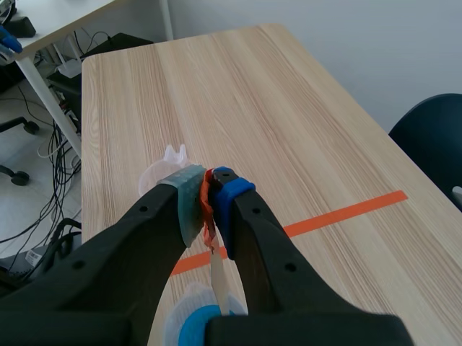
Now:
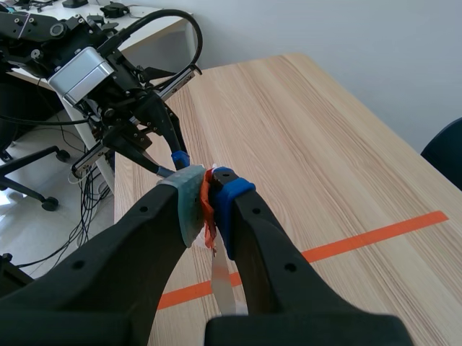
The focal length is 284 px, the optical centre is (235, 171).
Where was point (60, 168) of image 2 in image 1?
[28, 141]
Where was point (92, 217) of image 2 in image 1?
[65, 191]
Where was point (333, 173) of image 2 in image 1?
[303, 152]
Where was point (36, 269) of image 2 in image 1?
[8, 247]
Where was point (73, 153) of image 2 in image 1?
[41, 125]
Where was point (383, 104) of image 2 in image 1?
[360, 80]
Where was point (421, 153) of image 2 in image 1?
[389, 133]
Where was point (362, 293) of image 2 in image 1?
[323, 269]
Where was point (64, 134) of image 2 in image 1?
[28, 106]
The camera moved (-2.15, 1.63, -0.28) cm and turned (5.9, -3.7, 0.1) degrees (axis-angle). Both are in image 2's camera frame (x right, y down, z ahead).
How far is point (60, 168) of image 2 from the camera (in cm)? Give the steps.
In image 1: (28, 141)
Lens distortion: small
Corrected for the turn = (28, 141) rotated by (-5.9, 3.7, -0.1) degrees = (56, 171)
Parallax in x = 56 − 60 = -4 px, too small to triangulate
Depth by eye ≈ 162.2 cm
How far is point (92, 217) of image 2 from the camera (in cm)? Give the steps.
In image 1: (65, 191)
Lens distortion: small
Corrected for the turn = (65, 191) rotated by (-5.9, 3.7, -0.1) degrees = (87, 220)
Parallax in x = 87 − 92 = -5 px, too small to triangulate
Depth by eye ≈ 134.9 cm
